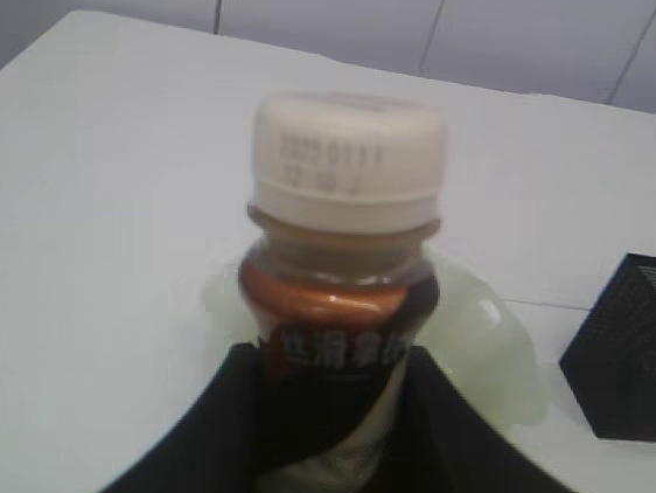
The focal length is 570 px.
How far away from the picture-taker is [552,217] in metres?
0.65

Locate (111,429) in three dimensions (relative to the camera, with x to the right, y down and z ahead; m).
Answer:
(-0.124, 0.104, 0.331)

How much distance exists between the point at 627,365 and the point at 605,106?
0.79m

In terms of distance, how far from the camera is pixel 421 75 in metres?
1.11

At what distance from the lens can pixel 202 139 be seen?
64.6 centimetres

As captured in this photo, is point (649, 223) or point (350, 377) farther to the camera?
point (649, 223)

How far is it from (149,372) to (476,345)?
221mm

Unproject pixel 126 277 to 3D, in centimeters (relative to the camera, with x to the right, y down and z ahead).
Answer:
(-15.3, 2.4, 43.7)

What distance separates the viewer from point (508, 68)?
1127 mm

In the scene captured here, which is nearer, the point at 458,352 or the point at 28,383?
the point at 28,383

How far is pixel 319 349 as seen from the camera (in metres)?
0.09

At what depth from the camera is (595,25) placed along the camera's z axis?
3.577ft

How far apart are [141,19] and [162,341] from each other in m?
0.75

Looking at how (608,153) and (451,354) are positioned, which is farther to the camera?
(608,153)

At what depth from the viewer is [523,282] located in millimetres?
538

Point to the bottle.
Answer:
(341, 279)

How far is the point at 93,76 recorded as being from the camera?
729 millimetres

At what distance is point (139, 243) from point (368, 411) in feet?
1.35

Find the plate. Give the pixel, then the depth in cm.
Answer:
(493, 339), 39.9 cm
